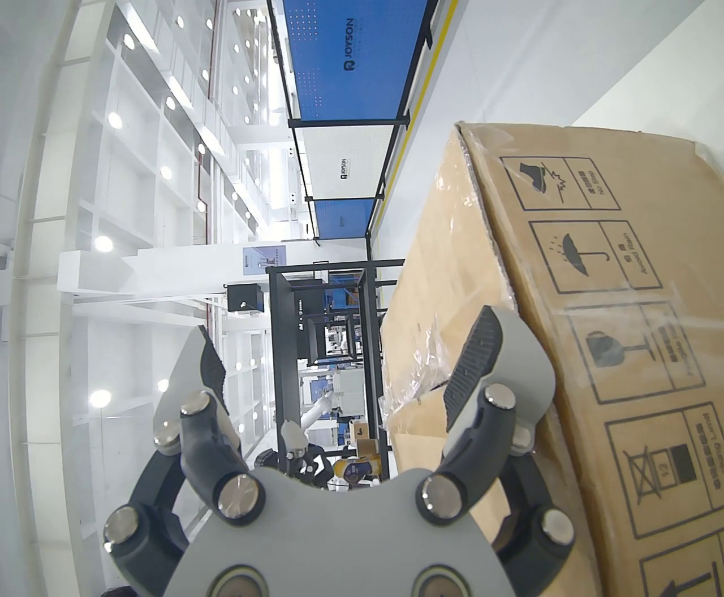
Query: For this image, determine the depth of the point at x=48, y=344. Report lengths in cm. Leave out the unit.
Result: 251.6
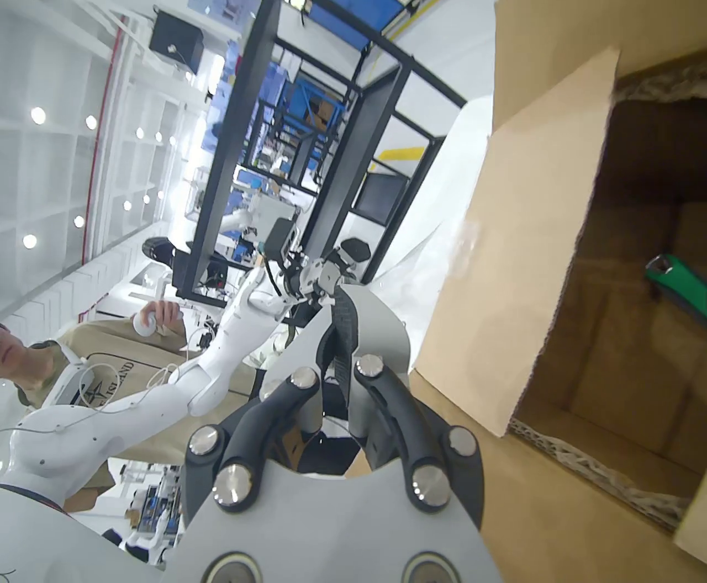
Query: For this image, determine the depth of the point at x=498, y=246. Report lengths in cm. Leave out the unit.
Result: 20.3
